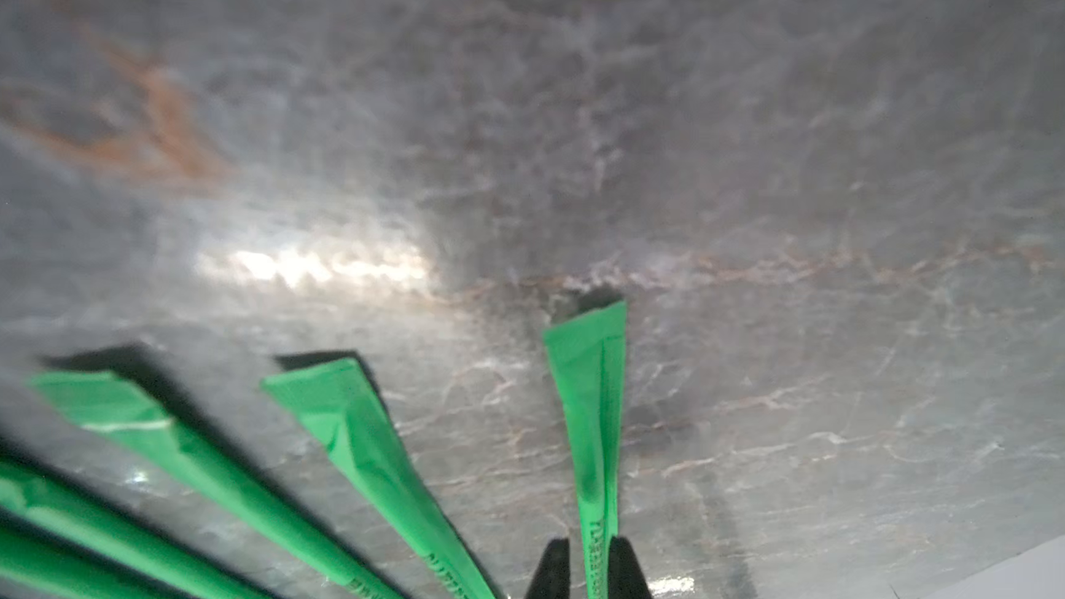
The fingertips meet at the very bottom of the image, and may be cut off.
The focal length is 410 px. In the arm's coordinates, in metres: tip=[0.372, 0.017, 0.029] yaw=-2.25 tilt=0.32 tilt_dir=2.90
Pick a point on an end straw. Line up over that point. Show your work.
End straw: pixel (592, 419)
Going straight down, the gripper lands at: (580, 508)
Offset right in the picture ≈ 0.002 m
Offset up in the picture ≈ 0.034 m
Picture right, in the arm's axes = (cos(yaw), sin(yaw)) = (cos(-2.25), sin(-2.25)) = (-0.628, -0.778)
Picture up, in the arm's axes = (-sin(yaw), cos(yaw)) = (0.778, -0.628)
Move = offset right * picture right + offset up * picture up = 0.002 * (-0.628, -0.778) + 0.034 * (0.778, -0.628) = (0.025, -0.023) m
New position = tip + move = (0.372, 0.017) + (0.025, -0.023) = (0.397, -0.006) m
Length of the move = sqrt(0.025^2 + (-0.023)^2) = 0.034 m
Lined up already (within 0.02 m)? 0.034 >= 0.02, so no
